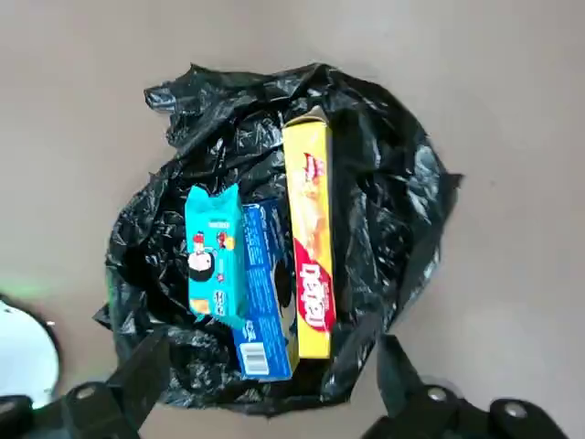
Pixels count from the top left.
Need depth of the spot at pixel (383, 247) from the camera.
293 millimeters
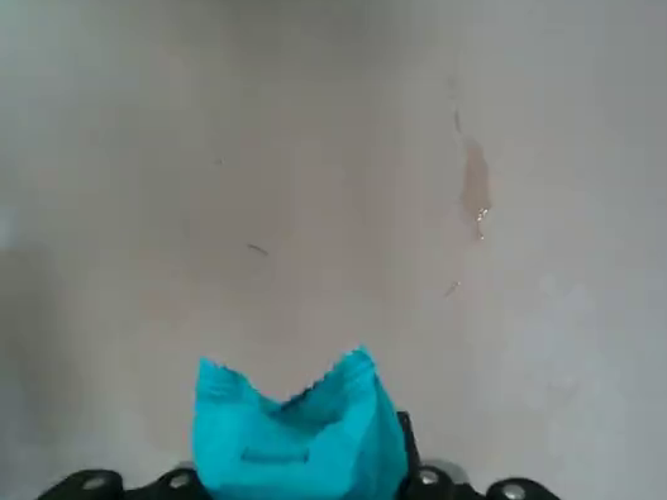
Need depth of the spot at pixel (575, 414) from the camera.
429 millimeters
